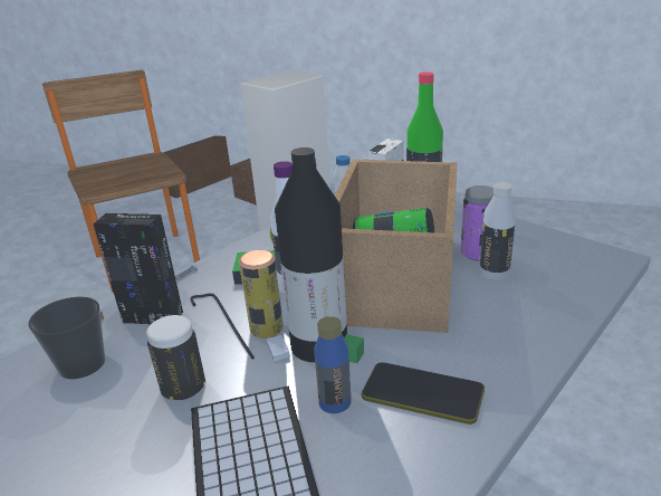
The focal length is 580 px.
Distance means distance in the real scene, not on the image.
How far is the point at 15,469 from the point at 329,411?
0.38 metres

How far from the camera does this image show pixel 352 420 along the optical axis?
753 mm

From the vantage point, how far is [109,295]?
8.763ft

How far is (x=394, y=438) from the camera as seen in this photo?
28.37 inches

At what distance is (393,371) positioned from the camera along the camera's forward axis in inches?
32.19

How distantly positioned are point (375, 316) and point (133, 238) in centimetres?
38.5

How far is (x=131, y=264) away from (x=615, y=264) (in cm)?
84.8

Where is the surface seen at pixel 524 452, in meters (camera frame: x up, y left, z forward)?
(-0.631, -0.596, 1.726)

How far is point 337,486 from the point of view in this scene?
0.67m

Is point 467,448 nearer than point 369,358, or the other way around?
point 467,448

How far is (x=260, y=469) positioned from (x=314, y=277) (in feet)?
0.82

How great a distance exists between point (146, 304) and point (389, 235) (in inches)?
16.11

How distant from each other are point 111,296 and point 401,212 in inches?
79.68

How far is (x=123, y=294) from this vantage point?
3.115 ft

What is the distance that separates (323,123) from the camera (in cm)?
240.4

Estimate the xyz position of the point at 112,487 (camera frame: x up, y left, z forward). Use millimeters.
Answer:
(-278, 252, 692)

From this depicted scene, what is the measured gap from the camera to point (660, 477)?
1606mm

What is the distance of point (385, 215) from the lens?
98.7cm

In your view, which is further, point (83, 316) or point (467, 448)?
point (83, 316)

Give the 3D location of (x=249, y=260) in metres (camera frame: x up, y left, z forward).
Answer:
(-0.019, 0.118, 0.866)
